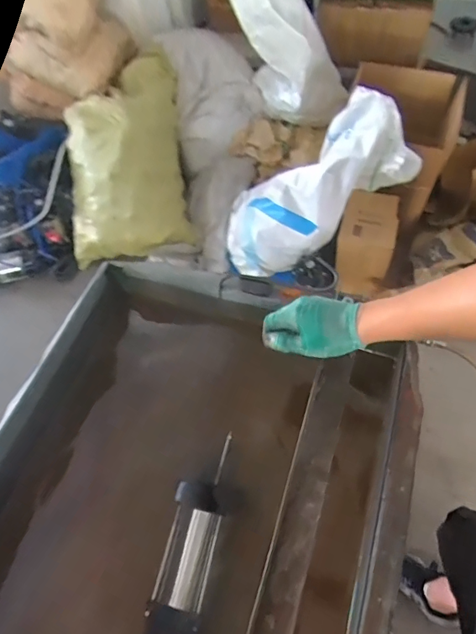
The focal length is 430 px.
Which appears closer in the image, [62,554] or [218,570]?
[218,570]

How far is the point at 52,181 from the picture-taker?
5.303ft

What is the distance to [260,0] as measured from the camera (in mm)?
1235

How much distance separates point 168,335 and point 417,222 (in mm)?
1154

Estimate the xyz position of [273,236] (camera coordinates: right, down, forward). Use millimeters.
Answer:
(114, -257, 1359)

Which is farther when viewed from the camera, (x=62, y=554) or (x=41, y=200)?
(x=41, y=200)

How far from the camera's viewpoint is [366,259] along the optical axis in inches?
54.40

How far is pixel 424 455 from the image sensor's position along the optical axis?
1262 mm

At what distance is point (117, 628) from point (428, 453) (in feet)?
3.13

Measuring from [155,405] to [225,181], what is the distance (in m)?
1.06

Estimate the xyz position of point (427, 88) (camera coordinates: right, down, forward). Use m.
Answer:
(0.624, -0.754, 1.366)

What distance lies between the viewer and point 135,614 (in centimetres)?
69.4

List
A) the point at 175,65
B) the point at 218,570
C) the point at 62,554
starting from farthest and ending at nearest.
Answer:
the point at 175,65 > the point at 62,554 > the point at 218,570

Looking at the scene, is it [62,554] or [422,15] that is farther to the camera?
[422,15]

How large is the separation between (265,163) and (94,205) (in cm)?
66.7

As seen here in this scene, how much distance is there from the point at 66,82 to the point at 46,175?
1.251 ft

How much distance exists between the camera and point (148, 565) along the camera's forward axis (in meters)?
0.73

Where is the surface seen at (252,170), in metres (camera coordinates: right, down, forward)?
(0.061, -0.587, 1.705)

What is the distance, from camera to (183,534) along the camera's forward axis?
657 millimetres

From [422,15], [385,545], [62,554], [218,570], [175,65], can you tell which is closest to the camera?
[385,545]

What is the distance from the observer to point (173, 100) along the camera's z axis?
171.7 centimetres

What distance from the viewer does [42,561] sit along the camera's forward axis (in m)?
0.72

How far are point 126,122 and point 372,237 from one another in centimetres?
91.9
